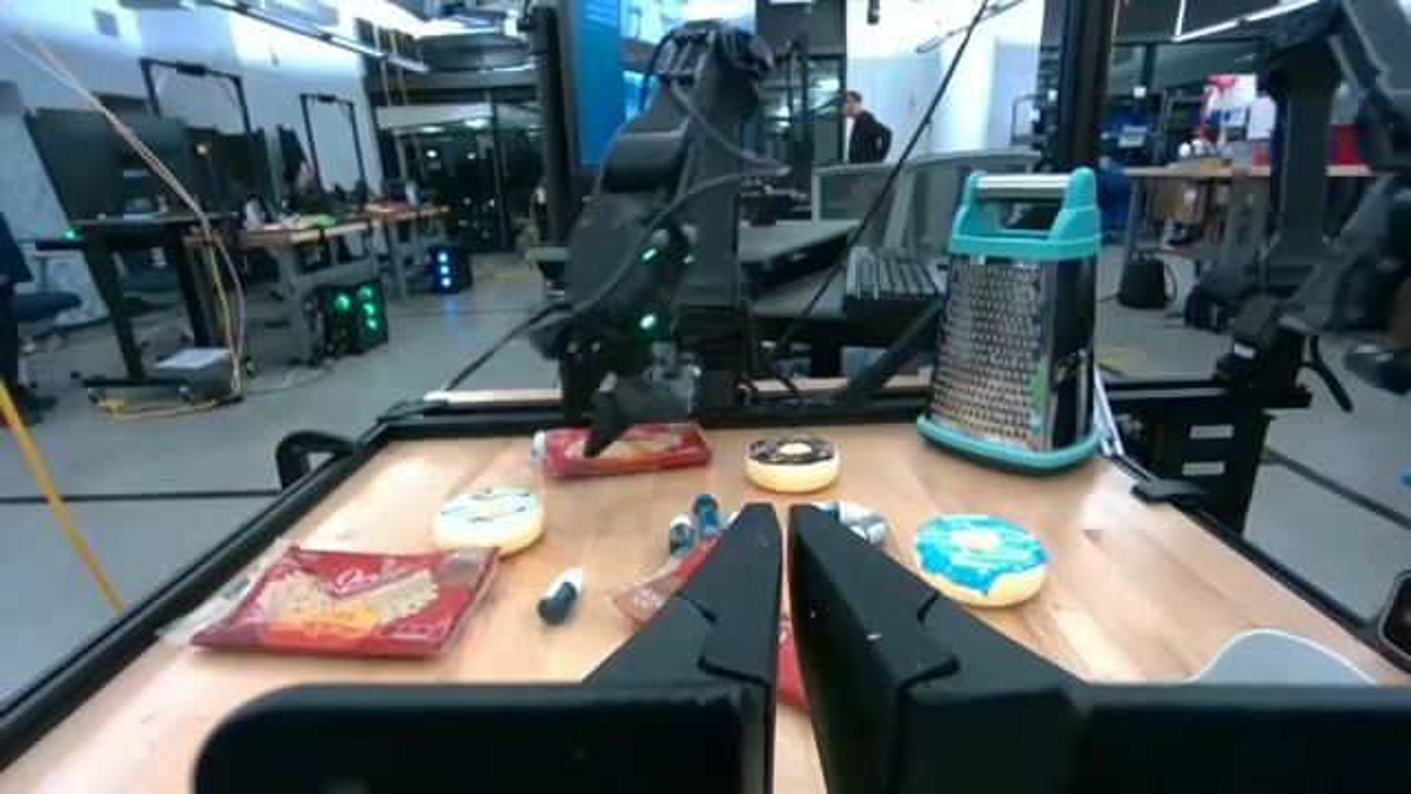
Would the robot find the teal grater narrow enough for its fingers, which open to 3 inches? Return a boolean.
Answer: False
Which way sideways should the teal grater move so that it sits halfway across the photo horizontally?
Answer: Left
Going by the photo, to move the teal grater to where the red snack packet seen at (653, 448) is, would you go right or left?
Answer: Left
